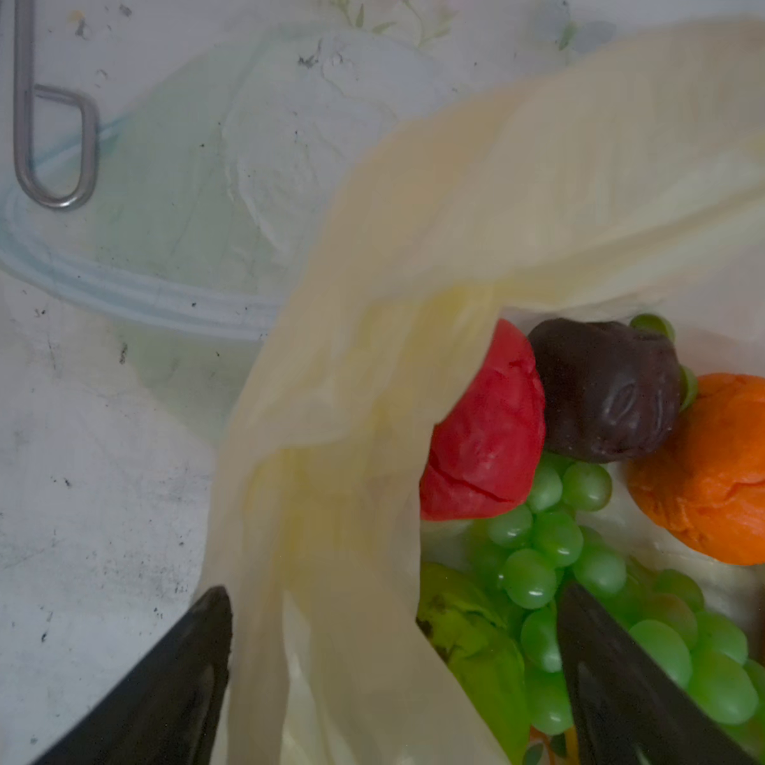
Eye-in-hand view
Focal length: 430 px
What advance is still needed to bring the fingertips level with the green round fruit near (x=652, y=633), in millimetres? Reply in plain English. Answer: Counting only the direction the gripper points, the green round fruit near (x=652, y=633) is ahead of the jaw tips by 26 millimetres.
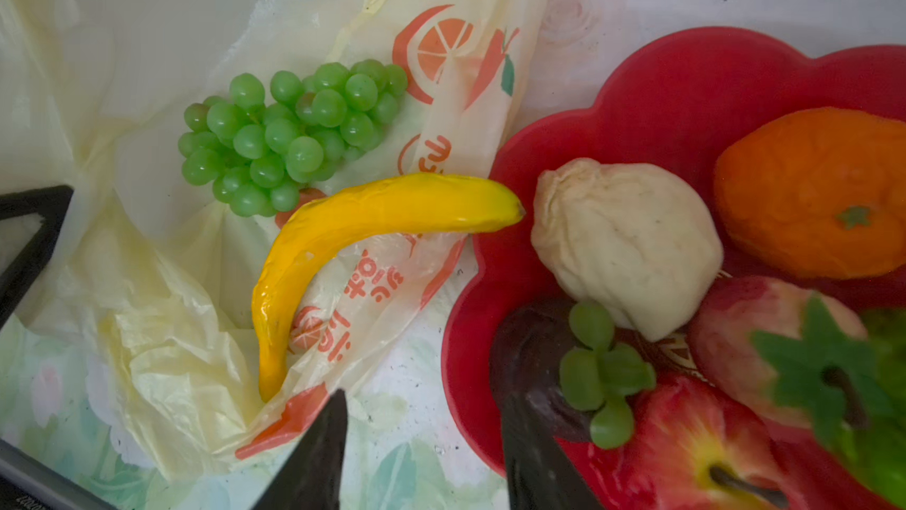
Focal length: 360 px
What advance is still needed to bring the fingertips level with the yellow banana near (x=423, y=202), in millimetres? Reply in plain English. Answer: Counting only the direction the gripper points, the yellow banana near (x=423, y=202) is ahead of the jaw tips by 78 millimetres.
